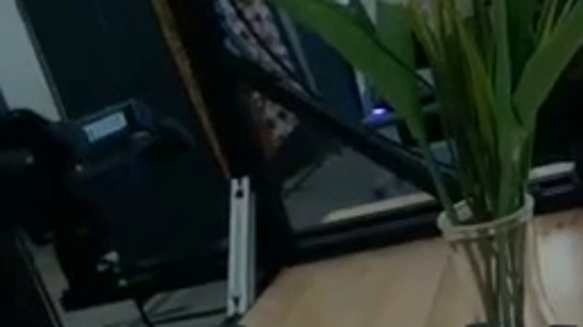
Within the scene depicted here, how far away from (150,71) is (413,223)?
3290 millimetres

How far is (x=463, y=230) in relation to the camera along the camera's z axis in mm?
324

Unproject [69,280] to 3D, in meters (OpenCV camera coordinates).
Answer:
(-0.250, 0.137, 0.919)

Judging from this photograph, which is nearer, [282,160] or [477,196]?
[477,196]

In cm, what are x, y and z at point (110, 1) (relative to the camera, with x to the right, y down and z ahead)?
(-81.9, -75.2, 382.4)

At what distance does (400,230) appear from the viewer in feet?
2.546

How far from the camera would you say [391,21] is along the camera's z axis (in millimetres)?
297

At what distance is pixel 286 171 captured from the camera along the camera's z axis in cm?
82.5

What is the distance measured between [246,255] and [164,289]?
173 mm

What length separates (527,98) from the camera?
10.97 inches

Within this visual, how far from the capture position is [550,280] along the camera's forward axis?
563mm

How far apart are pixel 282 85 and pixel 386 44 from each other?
466 mm

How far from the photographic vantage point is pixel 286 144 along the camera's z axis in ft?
2.696

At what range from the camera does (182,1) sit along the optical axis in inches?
30.37

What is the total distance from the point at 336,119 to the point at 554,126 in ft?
0.721

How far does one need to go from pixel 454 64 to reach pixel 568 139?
472mm

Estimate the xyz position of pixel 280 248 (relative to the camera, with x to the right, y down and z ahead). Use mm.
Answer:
(-10, 93, 825)

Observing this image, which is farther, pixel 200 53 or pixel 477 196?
pixel 200 53

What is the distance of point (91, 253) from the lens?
2.993 ft

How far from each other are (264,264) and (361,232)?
110 mm
